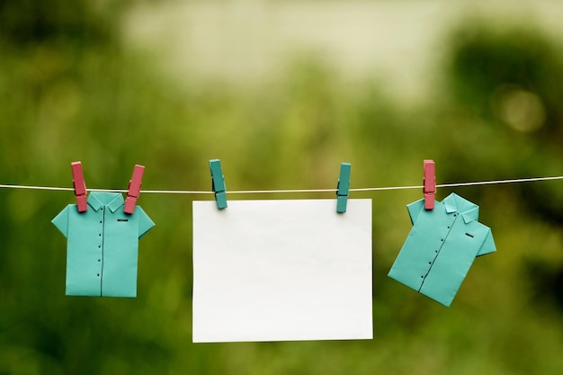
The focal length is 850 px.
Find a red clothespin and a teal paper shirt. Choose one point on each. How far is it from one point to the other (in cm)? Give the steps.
Red clothespin: at (79, 186), depth ≈ 56.6 cm
Teal paper shirt: at (442, 247), depth ≈ 58.5 cm
Offset in the image plane ≈ 24.8 cm
Depth offset = 58.5 - 56.6 = 1.9 cm
Total distance = √(offset in the image plane² + depth offset²) = √(24.8² + 1.9²) = 24.9 cm
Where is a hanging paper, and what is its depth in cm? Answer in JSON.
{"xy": [282, 272], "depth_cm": 60.1}
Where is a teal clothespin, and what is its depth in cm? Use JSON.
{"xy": [343, 187], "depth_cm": 58.4}
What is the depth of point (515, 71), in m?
0.65
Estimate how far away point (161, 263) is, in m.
0.65
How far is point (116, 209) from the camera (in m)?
0.57
